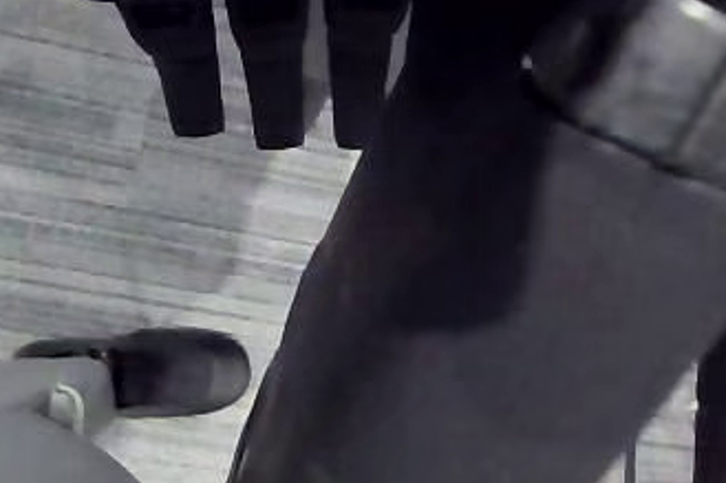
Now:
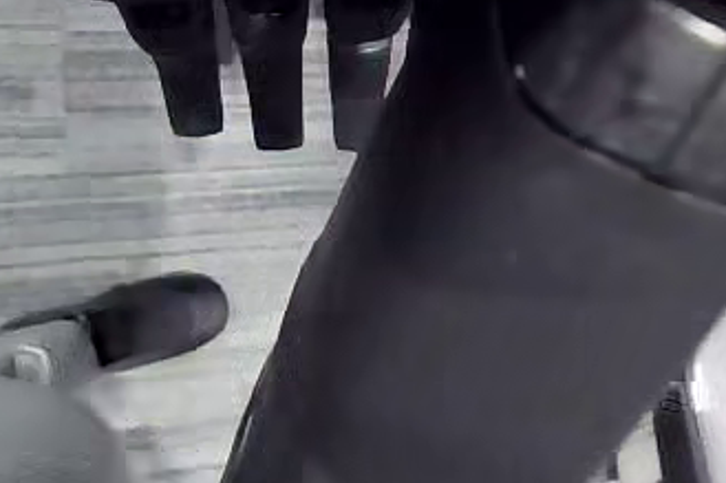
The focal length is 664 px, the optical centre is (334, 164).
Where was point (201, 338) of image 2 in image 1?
[219, 401]
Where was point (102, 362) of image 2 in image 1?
[118, 406]
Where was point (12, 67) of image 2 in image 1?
[104, 93]
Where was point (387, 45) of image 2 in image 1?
on the gripper
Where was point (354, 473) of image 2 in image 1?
on the gripper
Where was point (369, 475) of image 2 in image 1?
on the gripper
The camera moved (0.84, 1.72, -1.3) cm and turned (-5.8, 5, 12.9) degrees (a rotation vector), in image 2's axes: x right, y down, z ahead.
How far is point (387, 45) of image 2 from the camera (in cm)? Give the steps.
In image 1: it moves with the camera, so can't triangulate
Estimated depth ≈ 14.6 cm
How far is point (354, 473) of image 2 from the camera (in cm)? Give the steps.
In image 1: it moves with the camera, so can't triangulate
Estimated depth ≈ 8.1 cm
